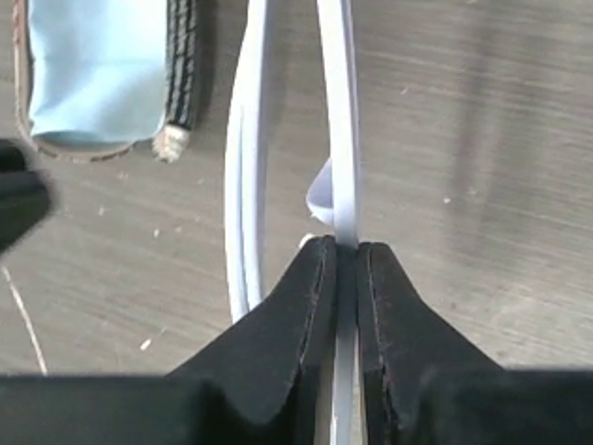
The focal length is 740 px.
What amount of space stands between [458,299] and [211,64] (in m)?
0.160

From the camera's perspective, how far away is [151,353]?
386 millimetres

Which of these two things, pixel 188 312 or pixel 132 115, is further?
pixel 188 312

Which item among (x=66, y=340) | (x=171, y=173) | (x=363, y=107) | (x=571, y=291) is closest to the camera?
(x=571, y=291)

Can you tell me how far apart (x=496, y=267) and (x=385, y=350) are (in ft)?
0.764

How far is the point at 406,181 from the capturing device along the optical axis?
1.056 feet

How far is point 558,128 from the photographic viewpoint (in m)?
0.293

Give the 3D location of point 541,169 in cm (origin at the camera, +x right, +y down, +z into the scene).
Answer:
(10.2, -2.2, 29.8)

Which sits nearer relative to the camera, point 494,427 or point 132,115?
point 494,427

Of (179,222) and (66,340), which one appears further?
(66,340)

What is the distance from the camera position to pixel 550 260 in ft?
0.986

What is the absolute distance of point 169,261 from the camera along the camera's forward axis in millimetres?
376

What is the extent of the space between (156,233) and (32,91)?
0.294ft

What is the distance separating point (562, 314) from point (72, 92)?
238 millimetres

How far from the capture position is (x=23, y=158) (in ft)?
0.653

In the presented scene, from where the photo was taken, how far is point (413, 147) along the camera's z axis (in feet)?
1.046

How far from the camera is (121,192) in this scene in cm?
38.3

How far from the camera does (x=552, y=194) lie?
29.7 centimetres

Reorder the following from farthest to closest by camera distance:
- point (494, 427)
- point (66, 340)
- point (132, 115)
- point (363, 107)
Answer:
point (66, 340)
point (132, 115)
point (363, 107)
point (494, 427)

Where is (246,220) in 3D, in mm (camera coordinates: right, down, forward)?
(-10, -1, 147)

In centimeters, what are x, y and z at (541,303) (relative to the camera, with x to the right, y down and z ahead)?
(10.3, 3.4, 30.4)

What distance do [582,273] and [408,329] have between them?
0.739 feet

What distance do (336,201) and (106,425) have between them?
97 mm
